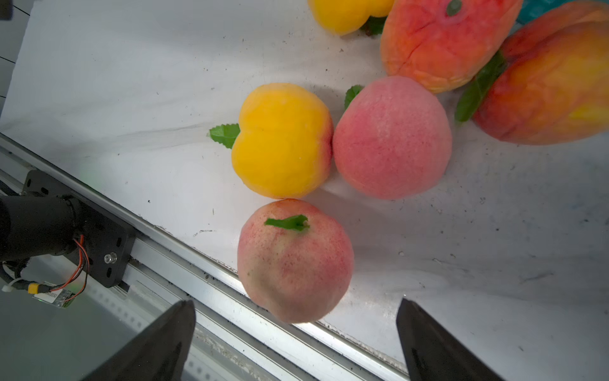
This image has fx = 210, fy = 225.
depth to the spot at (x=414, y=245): 17.2cm
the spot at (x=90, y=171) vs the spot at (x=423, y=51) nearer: The spot at (x=423, y=51)
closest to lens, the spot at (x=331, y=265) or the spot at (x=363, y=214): The spot at (x=331, y=265)
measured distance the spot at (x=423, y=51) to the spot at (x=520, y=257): 15.0cm
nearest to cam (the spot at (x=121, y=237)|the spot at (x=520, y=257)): The spot at (x=520, y=257)
